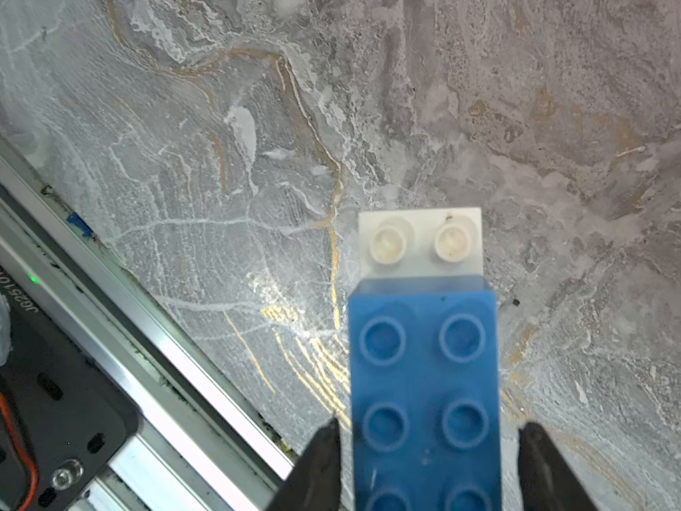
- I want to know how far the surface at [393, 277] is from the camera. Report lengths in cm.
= 9.9
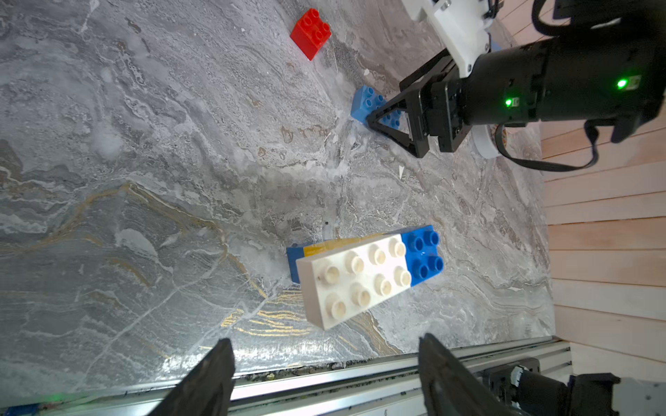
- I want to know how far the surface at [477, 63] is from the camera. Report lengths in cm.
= 20.1
